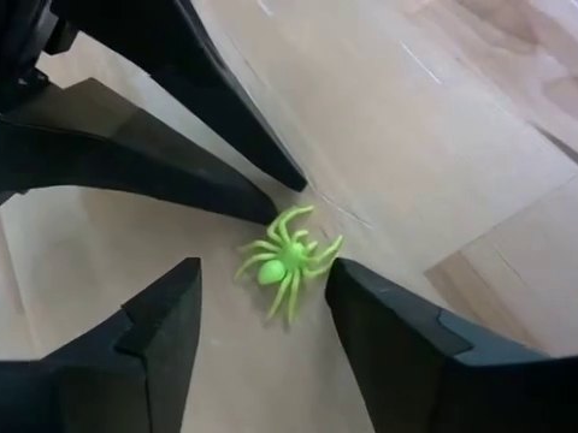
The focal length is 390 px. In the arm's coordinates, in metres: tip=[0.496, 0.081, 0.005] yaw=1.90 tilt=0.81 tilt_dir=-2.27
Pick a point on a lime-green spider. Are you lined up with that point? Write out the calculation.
Lime-green spider: pixel (284, 265)
Spot straight below the gripper: (281, 283)
Offset right in the picture ≈ 0.001 m
Offset up in the picture ≈ 0.005 m
Picture right, in the arm's axes = (cos(yaw), sin(yaw)) = (cos(1.90), sin(1.90)) = (-0.323, 0.946)
Picture up, in the arm's axes = (-sin(yaw), cos(yaw)) = (-0.946, -0.323)
Move = offset right × picture right + offset up × picture up = 0.001 × (-0.323, 0.946) + 0.005 × (-0.946, -0.323) = (-0.005, -0.001) m
Target = tip + move = (0.496, 0.081) + (-0.005, -0.001) = (0.491, 0.080) m
Length of the move = √((-0.005)² + (-0.001)²) = 0.005 m
Lined up (within 0.02 m)? 0.005 < 0.02, so yes
